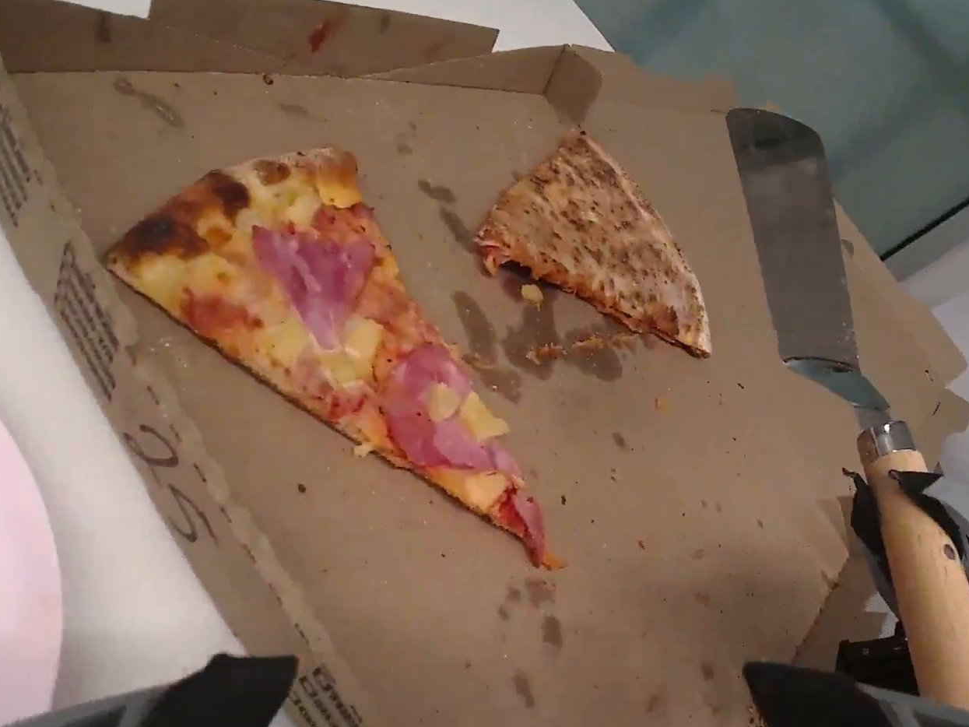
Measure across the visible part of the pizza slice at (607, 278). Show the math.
Actual span ~ 13.1 cm
Endpoints: (519, 179), (660, 336)
Apparent span = sqrt((660 - 519)**2 + (336 - 179)**2) = 211 px
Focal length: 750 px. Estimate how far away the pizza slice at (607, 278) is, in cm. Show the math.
Depth = focal length * actual span / apparent span = 750 * 13.1 / 211 = 46.6 cm
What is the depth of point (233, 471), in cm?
25.5
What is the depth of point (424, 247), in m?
0.378
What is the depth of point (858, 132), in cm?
137.3
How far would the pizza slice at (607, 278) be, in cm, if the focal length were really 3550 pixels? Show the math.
Depth = focal length * actual span / apparent span = 3550 * 13.1 / 211 = 220.4 cm
